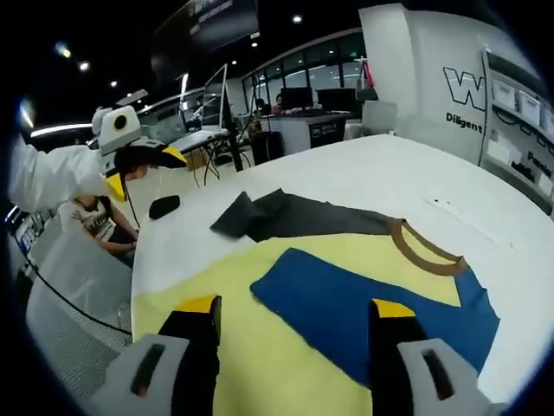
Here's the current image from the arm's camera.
[request] Which of these two is further from the camera: point [248, 237], point [342, 73]?
1: point [248, 237]
2: point [342, 73]
[reply] 2
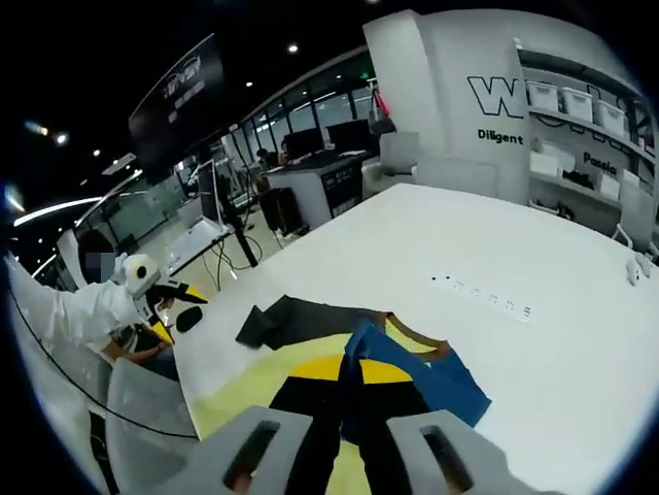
[request] Which of these two is further from the camera: point [165, 339], point [289, 88]?
1: point [289, 88]
2: point [165, 339]
[reply] 1
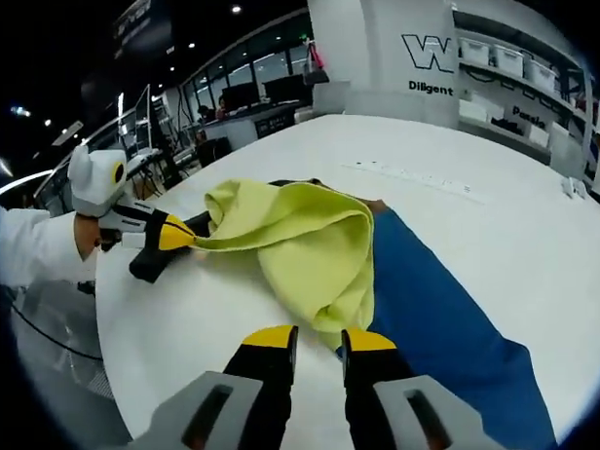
[request] Which of these two is further from the camera: point [258, 293], point [420, 288]?
1: point [258, 293]
2: point [420, 288]
[reply] 1
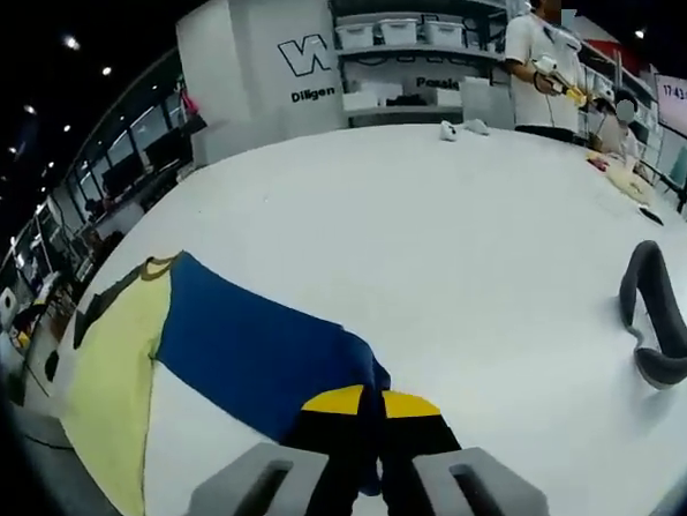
[request] Which of these two is further from the camera: point [304, 283], point [297, 390]?
1: point [304, 283]
2: point [297, 390]
[reply] 1
